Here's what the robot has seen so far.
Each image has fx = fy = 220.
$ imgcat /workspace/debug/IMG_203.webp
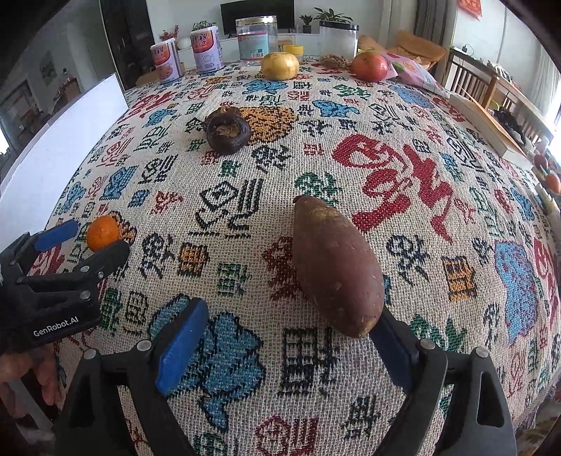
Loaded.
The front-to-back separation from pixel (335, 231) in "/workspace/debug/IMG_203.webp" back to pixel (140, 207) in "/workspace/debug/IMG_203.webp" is 59 mm.
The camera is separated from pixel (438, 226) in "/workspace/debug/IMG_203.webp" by 139 mm.
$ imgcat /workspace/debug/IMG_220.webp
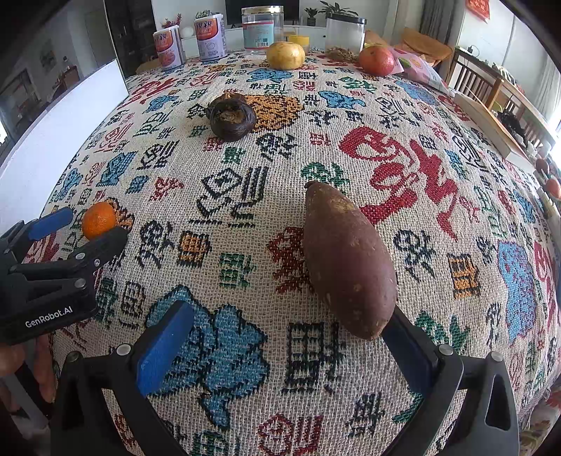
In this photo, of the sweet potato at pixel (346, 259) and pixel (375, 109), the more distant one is pixel (375, 109).
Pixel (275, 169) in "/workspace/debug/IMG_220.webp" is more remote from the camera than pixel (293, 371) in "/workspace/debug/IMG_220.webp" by 62 mm.
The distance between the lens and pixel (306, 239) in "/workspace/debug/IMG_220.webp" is 106 mm.
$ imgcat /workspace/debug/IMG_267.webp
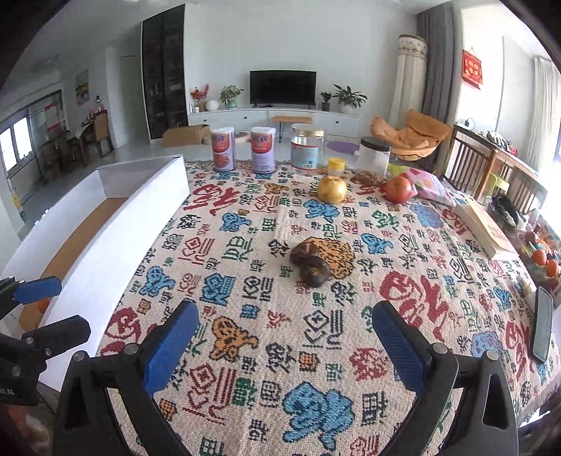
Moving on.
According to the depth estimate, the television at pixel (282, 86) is 2278 mm from the camera.
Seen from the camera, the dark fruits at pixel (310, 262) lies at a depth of 285 mm.
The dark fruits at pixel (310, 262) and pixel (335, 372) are 144 mm apart.
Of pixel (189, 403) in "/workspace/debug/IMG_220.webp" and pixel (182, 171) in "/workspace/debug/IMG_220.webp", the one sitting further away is pixel (182, 171) in "/workspace/debug/IMG_220.webp".
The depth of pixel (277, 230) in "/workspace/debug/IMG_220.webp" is 131 mm.
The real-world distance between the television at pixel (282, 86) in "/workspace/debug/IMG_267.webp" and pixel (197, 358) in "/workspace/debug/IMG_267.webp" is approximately 2970 mm.
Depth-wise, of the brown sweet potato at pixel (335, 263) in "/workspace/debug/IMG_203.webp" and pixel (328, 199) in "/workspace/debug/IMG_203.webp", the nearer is the brown sweet potato at pixel (335, 263) in "/workspace/debug/IMG_203.webp".
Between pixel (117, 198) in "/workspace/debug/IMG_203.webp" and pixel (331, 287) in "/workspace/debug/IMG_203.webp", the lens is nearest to pixel (331, 287) in "/workspace/debug/IMG_203.webp".
